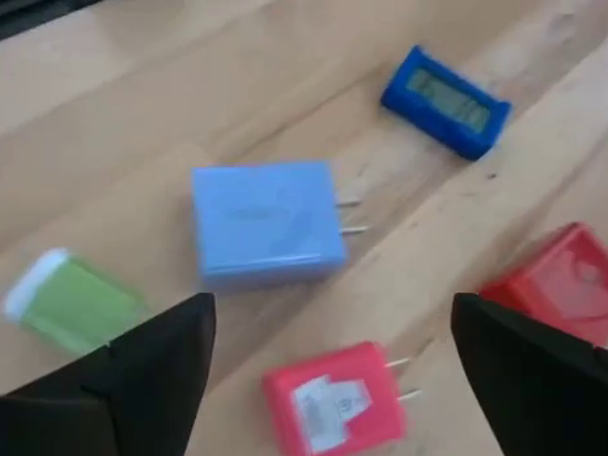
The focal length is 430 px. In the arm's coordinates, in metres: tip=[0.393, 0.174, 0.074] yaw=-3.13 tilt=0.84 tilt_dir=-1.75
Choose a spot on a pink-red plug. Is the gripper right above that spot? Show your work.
Pink-red plug: at (337, 400)
Spot straight below the gripper: (285, 356)
Offset right in the image ≈ 0.010 m
Offset up in the image ≈ -0.019 m
Image right, in the arm's axes = (cos(yaw), sin(yaw)) = (cos(-3.13), sin(-3.13)) = (-1.000, -0.012)
Image up, in the arm's axes = (-sin(yaw), cos(yaw)) = (0.012, -1.000)
Move = offset right × image right + offset up × image up = 0.010 × (-1.000, -0.012) + (-0.019) × (0.012, -1.000) = (-0.010, 0.019) m
New position = tip + move = (0.393, 0.174) + (-0.010, 0.019) = (0.383, 0.193) m
Length of the move = √((-0.010)² + 0.019²) = 0.021 m
Lined up (within 0.02 m)? 0.021 ≥ 0.02, so no
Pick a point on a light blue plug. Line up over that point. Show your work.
Light blue plug: at (263, 218)
Spot straight below the gripper: (285, 356)
Offset right in the image ≈ -0.016 m
Offset up in the image ≈ 0.043 m
Image right, in the arm's axes = (cos(yaw), sin(yaw)) = (cos(-3.13), sin(-3.13)) = (-1.000, -0.012)
Image up, in the arm's axes = (-sin(yaw), cos(yaw)) = (0.012, -1.000)
Move = offset right × image right + offset up × image up = -0.016 × (-1.000, -0.012) + 0.043 × (0.012, -1.000) = (0.017, -0.043) m
New position = tip + move = (0.393, 0.174) + (0.017, -0.043) = (0.410, 0.131) m
Length of the move = √(0.017² + (-0.043)²) = 0.046 m
Lined up to begin with (within 0.02 m)? 0.046 ≥ 0.02, so no
